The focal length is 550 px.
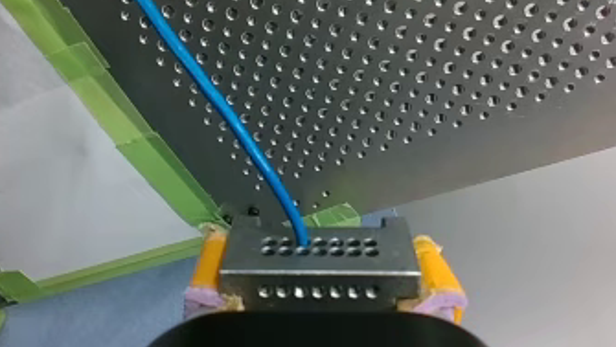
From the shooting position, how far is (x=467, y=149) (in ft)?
1.44

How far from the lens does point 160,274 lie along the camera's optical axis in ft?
2.29

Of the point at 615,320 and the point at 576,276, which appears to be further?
the point at 615,320

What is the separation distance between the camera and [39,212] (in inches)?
22.14

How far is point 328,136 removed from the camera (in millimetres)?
445

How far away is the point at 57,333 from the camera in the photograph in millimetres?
734

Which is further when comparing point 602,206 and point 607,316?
point 607,316

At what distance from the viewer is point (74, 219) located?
1.831 feet

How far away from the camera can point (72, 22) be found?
0.40 meters

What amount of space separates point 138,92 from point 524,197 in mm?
405

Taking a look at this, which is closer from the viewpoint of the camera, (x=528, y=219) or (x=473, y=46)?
(x=473, y=46)

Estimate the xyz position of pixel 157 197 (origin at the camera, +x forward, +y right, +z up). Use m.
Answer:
(0.519, -0.141, -0.022)

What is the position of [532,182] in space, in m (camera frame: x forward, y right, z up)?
(0.576, 0.233, -0.010)

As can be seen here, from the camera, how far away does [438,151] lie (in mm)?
444

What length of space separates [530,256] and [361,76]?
1.195ft

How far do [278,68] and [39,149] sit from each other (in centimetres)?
24.2

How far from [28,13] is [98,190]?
179mm
